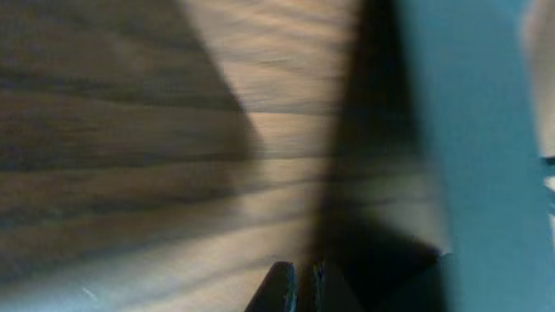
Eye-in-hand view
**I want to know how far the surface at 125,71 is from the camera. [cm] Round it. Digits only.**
8

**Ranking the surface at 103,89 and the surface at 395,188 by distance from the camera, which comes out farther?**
surface at 395,188

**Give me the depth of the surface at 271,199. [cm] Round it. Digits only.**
12

